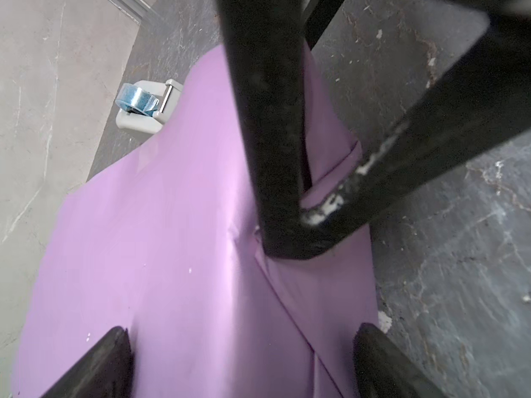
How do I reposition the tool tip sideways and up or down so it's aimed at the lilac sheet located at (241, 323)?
Correction is 0 millimetres to the right and 33 millimetres up.
